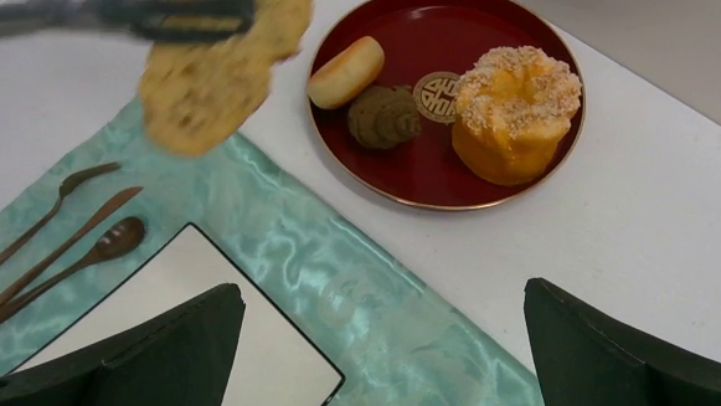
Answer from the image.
the bread @ (338,82) grasp width - 1.7 inches.
camera-to-plate @ (434,29) distance - 23.3 inches.
the bread @ (338,82) estimated length - 3.5 inches.
the bread @ (338,82) depth estimate - 18.7 inches.
3D distance between the plate @ (434,29) and the bread @ (338,82) - 7.3 inches.
